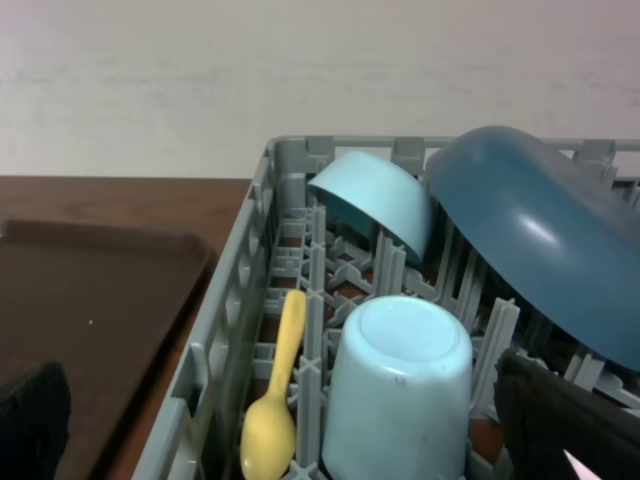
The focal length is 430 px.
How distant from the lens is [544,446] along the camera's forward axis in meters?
0.086

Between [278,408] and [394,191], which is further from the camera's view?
[394,191]

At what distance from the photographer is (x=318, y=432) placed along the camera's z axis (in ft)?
0.728

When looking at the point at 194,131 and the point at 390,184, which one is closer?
the point at 390,184

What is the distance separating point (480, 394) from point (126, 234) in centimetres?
38.1

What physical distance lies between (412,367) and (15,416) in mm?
146

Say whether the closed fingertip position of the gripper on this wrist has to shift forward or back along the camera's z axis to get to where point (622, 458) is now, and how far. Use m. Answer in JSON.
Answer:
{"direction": "back", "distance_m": 0.027}

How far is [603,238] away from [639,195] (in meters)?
0.293

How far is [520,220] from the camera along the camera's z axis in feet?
0.849

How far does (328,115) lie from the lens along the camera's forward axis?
57.6 centimetres

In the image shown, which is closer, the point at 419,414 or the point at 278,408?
the point at 419,414

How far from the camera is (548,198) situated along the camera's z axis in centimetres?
26.5

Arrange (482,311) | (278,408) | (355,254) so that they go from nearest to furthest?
(278,408) → (482,311) → (355,254)

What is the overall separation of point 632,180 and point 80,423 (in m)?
0.559

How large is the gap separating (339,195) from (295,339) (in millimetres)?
114

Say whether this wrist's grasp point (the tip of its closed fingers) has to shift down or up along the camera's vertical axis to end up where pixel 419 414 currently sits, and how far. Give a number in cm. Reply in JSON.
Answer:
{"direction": "down", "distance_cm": 3.8}

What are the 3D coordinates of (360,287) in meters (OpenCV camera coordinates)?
(0.035, 0.042, 0.392)

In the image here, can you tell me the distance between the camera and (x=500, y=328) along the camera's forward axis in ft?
0.833

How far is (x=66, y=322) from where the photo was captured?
347 millimetres

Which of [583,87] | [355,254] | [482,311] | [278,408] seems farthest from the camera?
[583,87]

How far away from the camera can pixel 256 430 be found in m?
0.240

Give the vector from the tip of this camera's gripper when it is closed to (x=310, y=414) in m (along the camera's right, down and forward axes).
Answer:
(0.005, 0.052, 0.121)

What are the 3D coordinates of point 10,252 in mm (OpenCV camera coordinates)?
(-337, 14, 435)

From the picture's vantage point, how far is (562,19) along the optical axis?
0.523 m

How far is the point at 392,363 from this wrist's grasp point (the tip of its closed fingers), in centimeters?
10.0

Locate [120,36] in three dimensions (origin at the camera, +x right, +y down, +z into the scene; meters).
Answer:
(-0.255, -0.260, 0.525)

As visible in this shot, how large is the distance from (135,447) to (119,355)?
0.283 ft
